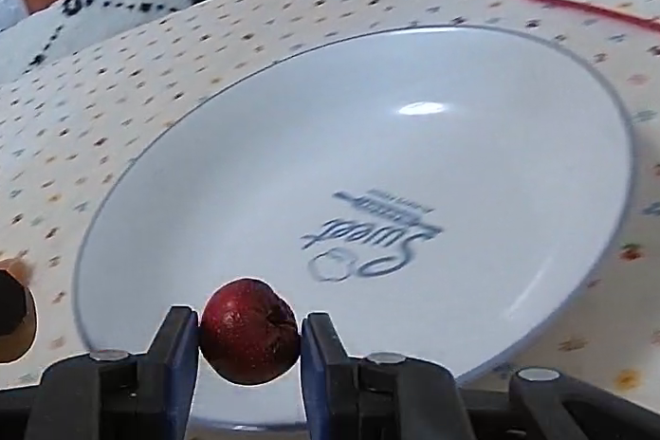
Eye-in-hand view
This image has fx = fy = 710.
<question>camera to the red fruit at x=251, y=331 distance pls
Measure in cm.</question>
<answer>12.7 cm</answer>
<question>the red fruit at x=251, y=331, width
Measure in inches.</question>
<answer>0.8 in</answer>
